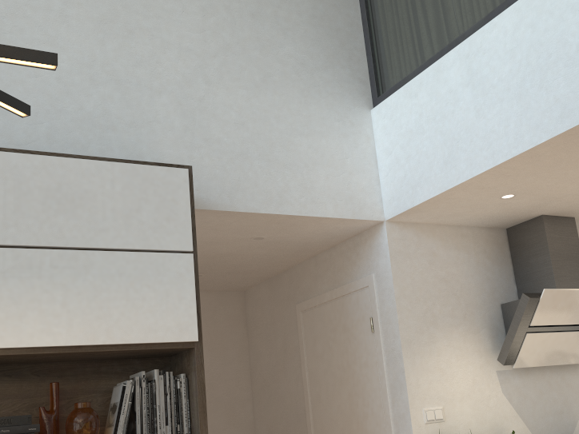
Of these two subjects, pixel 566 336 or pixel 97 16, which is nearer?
pixel 97 16

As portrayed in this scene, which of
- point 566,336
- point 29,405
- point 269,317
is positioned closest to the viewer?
point 29,405

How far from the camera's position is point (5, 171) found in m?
2.83

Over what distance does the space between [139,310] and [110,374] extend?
401 mm

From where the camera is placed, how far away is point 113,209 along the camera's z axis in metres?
2.99

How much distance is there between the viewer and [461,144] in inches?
140

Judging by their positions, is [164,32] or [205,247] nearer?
[164,32]

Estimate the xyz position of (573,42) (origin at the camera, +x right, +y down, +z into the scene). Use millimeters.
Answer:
(1197, -736, 2972)

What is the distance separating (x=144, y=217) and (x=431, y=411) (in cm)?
193

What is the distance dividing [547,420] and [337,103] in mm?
2304

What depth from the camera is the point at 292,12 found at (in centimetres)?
423

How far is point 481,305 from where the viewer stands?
13.9ft

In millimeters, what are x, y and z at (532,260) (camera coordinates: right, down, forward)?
(1502, 267, 4329)

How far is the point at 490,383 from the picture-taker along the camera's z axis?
4.11 m

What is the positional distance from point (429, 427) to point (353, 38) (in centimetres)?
235

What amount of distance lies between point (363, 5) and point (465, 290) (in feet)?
6.17

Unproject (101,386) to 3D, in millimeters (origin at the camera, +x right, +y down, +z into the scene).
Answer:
(-810, 734, 3080)

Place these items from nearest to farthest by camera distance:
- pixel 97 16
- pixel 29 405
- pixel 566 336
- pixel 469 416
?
pixel 29 405 → pixel 97 16 → pixel 469 416 → pixel 566 336

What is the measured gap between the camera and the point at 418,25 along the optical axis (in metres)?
4.00

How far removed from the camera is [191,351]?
303cm

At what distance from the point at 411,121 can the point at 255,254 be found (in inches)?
53.4

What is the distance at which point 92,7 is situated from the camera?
3.62 metres

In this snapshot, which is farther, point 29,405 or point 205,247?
point 205,247
